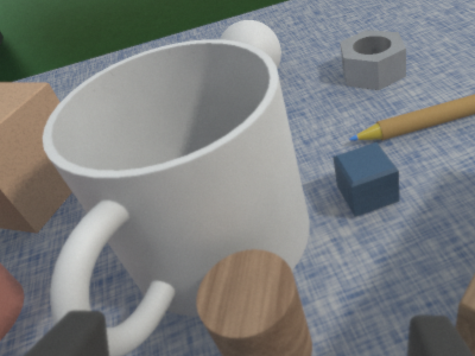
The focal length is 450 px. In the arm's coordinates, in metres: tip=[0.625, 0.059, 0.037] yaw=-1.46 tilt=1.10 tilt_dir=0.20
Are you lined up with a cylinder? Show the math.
Cylinder: pixel (257, 319)
Spot straight below the gripper: below the image
Gap right in the image: about -0.007 m
Gap up in the image: about 0.019 m
Image right, in the arm's axes = (cos(yaw), sin(yaw)) = (cos(-1.46), sin(-1.46)) = (0.111, -0.994)
Image up, in the arm's axes = (-sin(yaw), cos(yaw)) = (0.994, 0.111)
Move = gap right * image right + gap up * image up = -0.007 * (0.111, -0.994) + 0.019 * (0.994, 0.111) = (0.018, 0.009) m
Target = tip + move = (0.625, 0.059) + (0.018, 0.009) = (0.643, 0.068) m
Length of the move = sqrt(0.018^2 + 0.009^2) = 0.02012 m
Lined up (within 0.02 m)? 0.02012 >= 0.02, so no
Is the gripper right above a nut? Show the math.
Nut: pixel (377, 65)
Spot straight below the gripper: below the image
Gap right in the image: about 0.048 m
Gap up in the image: about 0.193 m
Image right, in the arm's axes = (cos(yaw), sin(yaw)) = (cos(-1.46), sin(-1.46)) = (0.111, -0.994)
Image up, in the arm's axes = (-sin(yaw), cos(yaw)) = (0.994, 0.111)
Move = gap right * image right + gap up * image up = 0.048 * (0.111, -0.994) + 0.193 * (0.994, 0.111) = (0.197, -0.026) m
Target = tip + move = (0.625, 0.059) + (0.197, -0.026) = (0.822, 0.033) m
Length of the move = sqrt(0.197^2 + (-0.026)^2) = 0.199 m
Lined up (within 0.02 m)? 0.199 >= 0.02, so no
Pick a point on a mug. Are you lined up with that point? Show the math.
Mug: pixel (181, 194)
Spot straight below the gripper: below the image
Gap right in the image: about -0.027 m
Gap up in the image: about 0.046 m
Image right, in the arm's axes = (cos(yaw), sin(yaw)) = (cos(-1.46), sin(-1.46)) = (0.111, -0.994)
Image up, in the arm's axes = (-sin(yaw), cos(yaw)) = (0.994, 0.111)
Move = gap right * image right + gap up * image up = -0.027 * (0.111, -0.994) + 0.046 * (0.994, 0.111) = (0.043, 0.032) m
Target = tip + move = (0.625, 0.059) + (0.043, 0.032) = (0.668, 0.091) m
Length of the move = sqrt(0.043^2 + 0.032^2) = 0.054 m
Lined up (within 0.02 m)? 0.054 >= 0.02, so no
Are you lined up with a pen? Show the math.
Pen: pixel (473, 103)
Spot straight below the gripper: below the image
Gap right in the image: about 0.095 m
Gap up in the image: about 0.154 m
Image right, in the arm's axes = (cos(yaw), sin(yaw)) = (cos(-1.46), sin(-1.46)) = (0.111, -0.994)
Image up, in the arm's axes = (-sin(yaw), cos(yaw)) = (0.994, 0.111)
Move = gap right * image right + gap up * image up = 0.095 * (0.111, -0.994) + 0.154 * (0.994, 0.111) = (0.164, -0.077) m
Target = tip + move = (0.625, 0.059) + (0.164, -0.077) = (0.789, -0.018) m
Length of the move = sqrt(0.164^2 + (-0.077)^2) = 0.181 m
Lined up (within 0.02 m)? 0.181 >= 0.02, so no
